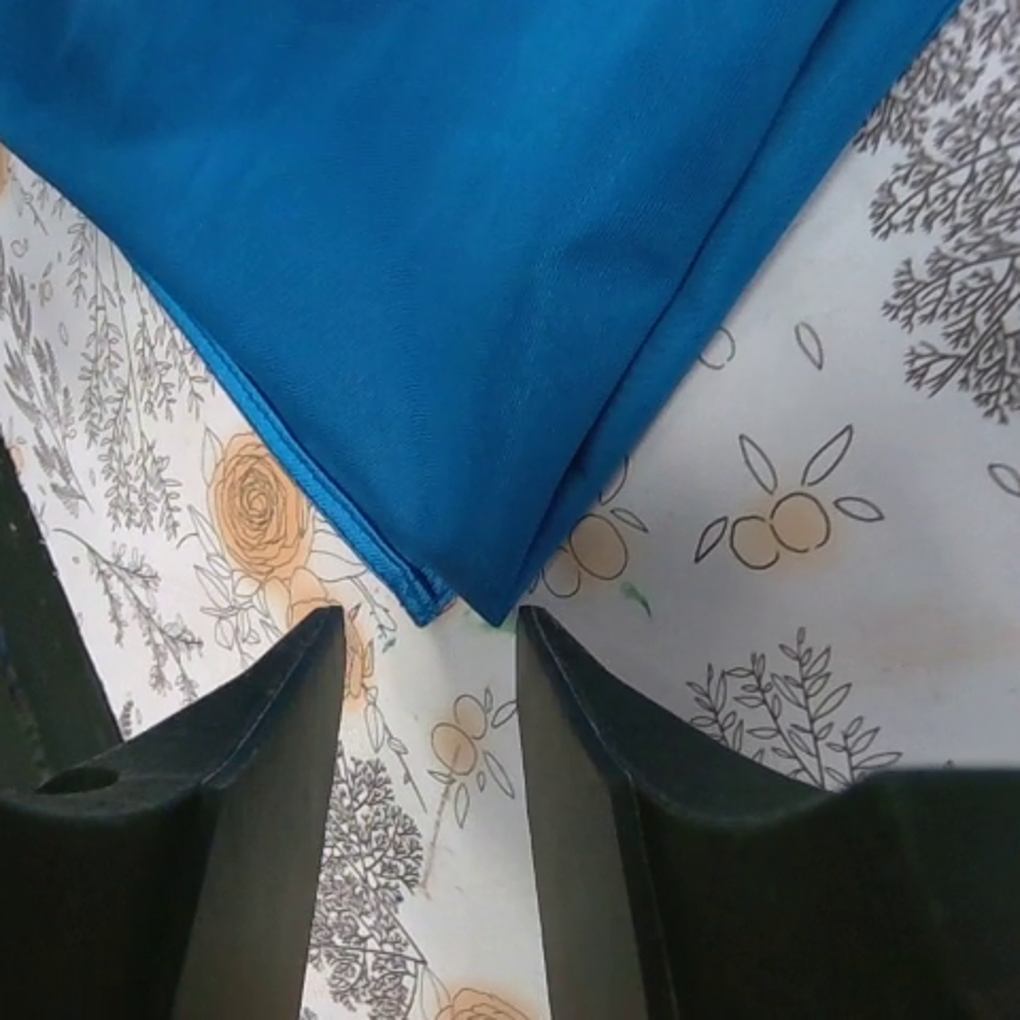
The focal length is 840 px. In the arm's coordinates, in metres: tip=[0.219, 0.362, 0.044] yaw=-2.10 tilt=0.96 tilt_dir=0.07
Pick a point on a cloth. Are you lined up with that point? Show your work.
Cloth: pixel (462, 222)
Spot straight below the gripper: (495, 606)
Gap right in the image ≈ -0.007 m
Gap up in the image ≈ 0.073 m
Image right, in the arm's axes = (cos(yaw), sin(yaw)) = (cos(-2.10), sin(-2.10)) = (-0.505, -0.863)
Image up, in the arm's axes = (-sin(yaw), cos(yaw)) = (0.863, -0.505)
Move = gap right × image right + gap up × image up = -0.007 × (-0.505, -0.863) + 0.073 × (0.863, -0.505) = (0.067, -0.031) m
Target = tip + move = (0.219, 0.362) + (0.067, -0.031) = (0.286, 0.331) m
Distance to move = √(0.067² + (-0.031)²) = 0.074 m
Lined up (within 0.02 m)? 0.074 ≥ 0.02, so no
